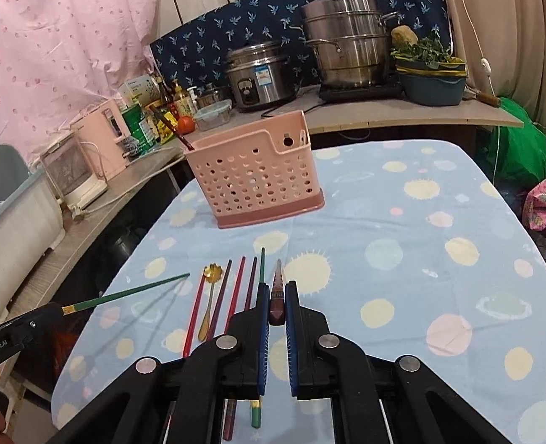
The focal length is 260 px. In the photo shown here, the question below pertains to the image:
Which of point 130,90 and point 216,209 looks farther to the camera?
point 130,90

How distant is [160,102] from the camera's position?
1.106 meters

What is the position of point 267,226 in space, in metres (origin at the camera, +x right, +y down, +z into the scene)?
(-0.008, 0.007, 0.410)

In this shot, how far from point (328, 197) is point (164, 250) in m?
0.305

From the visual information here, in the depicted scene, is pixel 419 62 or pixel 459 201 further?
pixel 419 62

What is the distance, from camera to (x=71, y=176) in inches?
27.79

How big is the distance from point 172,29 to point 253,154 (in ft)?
4.311

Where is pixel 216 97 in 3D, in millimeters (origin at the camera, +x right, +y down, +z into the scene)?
(-260, -571, 1078)

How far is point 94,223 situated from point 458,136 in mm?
987

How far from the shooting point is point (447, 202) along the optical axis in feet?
1.080

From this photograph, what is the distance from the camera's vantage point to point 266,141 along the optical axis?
347 mm

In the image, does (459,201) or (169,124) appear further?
(169,124)

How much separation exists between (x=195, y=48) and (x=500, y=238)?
1.393 m

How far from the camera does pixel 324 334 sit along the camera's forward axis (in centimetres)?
7.5

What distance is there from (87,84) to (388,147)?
1.113 metres

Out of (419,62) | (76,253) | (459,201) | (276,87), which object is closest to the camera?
(459,201)

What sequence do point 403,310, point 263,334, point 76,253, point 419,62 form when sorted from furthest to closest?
point 419,62 > point 76,253 > point 403,310 > point 263,334

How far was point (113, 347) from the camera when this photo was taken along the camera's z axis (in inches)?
11.40

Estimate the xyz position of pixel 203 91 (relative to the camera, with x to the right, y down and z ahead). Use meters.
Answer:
(-0.373, -0.694, 1.223)

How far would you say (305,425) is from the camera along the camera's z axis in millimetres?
171

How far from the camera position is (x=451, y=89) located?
0.542m

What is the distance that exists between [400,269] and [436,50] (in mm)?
657

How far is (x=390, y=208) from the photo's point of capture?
0.358 m
